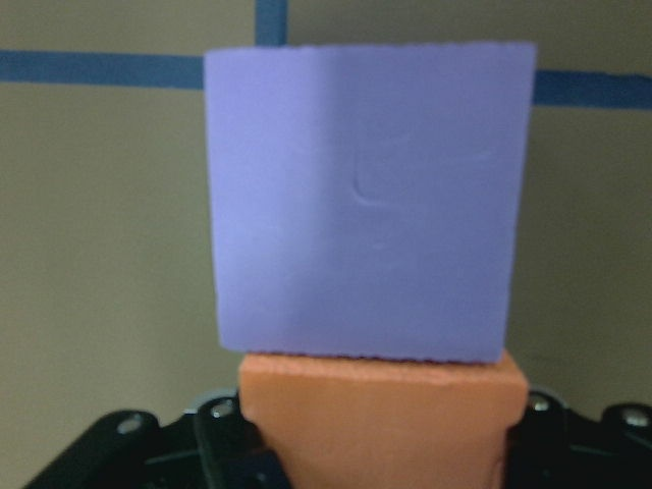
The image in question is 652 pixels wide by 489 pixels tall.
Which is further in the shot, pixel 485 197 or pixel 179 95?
pixel 179 95

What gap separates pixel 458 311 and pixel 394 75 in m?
0.046

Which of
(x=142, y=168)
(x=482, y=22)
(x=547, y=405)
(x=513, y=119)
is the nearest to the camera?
(x=513, y=119)

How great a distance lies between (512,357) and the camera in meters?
0.164

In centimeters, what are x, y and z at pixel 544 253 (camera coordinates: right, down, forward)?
(6.8, 0.3, 15.4)

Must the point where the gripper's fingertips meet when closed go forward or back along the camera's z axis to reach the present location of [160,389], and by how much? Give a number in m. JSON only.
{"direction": "forward", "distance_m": 0.024}

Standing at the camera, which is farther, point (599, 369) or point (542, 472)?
point (599, 369)

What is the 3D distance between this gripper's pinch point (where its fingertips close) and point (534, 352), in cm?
5.7

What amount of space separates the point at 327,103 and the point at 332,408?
0.195 feet

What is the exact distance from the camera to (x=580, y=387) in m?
0.164

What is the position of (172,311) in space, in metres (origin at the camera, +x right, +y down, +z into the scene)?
(-0.059, 0.025, 0.174)

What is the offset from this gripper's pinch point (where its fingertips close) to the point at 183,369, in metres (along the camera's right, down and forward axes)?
(-0.068, 0.009, 0.020)

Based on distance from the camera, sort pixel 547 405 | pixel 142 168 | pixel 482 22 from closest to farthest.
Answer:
pixel 547 405
pixel 482 22
pixel 142 168

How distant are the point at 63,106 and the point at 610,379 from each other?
0.678ft

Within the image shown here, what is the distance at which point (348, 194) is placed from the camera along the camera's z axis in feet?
0.295

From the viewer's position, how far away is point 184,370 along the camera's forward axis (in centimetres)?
18.0

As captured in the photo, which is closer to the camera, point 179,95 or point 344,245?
point 344,245

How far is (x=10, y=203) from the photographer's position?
0.170m

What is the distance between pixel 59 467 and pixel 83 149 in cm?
10.8

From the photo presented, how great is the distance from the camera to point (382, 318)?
9.5 centimetres

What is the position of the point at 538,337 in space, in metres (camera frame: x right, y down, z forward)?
(0.069, 0.032, 0.161)

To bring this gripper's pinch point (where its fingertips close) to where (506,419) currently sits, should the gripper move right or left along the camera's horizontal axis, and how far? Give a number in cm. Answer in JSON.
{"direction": "right", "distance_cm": 2.3}

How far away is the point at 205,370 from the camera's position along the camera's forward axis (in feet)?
0.585

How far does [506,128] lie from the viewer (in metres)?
0.085

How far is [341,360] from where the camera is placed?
0.098 m

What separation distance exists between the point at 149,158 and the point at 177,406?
0.312 ft

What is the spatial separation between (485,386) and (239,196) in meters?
0.060
